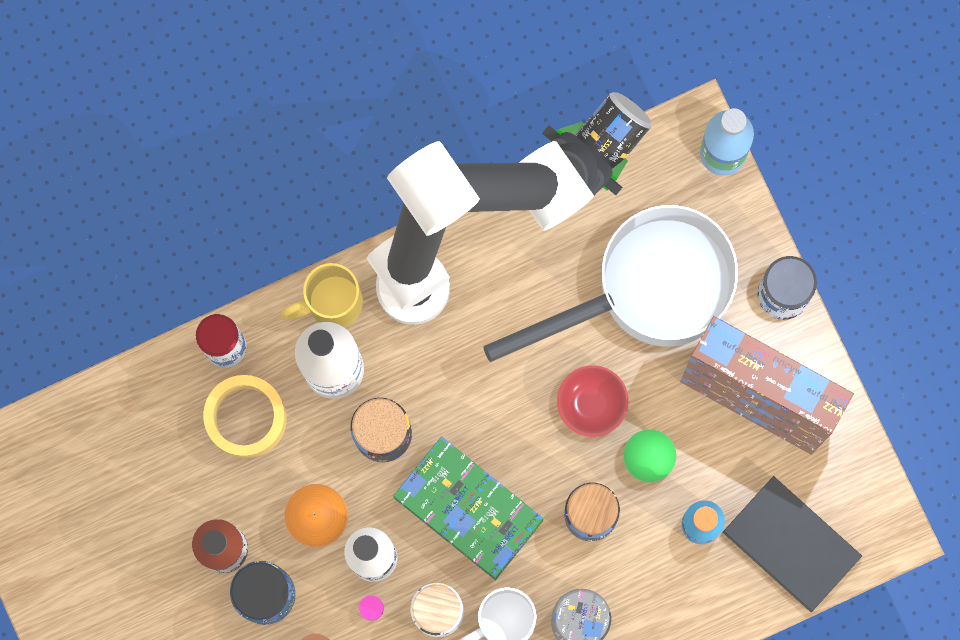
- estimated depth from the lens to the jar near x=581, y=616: 4.29 m
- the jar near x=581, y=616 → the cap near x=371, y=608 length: 0.29 m
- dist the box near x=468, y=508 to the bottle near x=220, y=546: 0.32 m
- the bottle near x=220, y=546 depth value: 4.32 m
